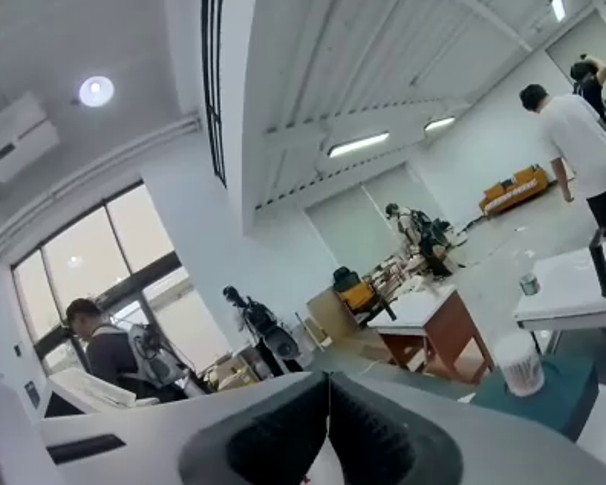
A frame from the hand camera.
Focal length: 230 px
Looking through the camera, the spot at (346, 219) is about 5.04m away.
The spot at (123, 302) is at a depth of 3.86m.
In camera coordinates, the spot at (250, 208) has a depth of 3.67m.
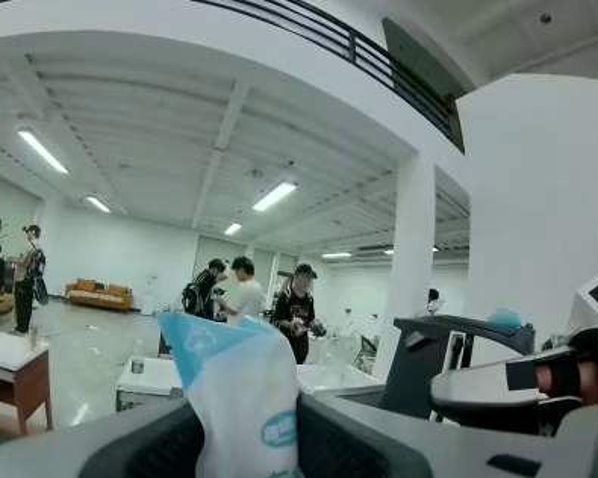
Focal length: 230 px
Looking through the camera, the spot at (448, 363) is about 0.94m away.
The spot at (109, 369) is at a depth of 1.99m.
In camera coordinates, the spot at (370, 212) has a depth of 4.37m.
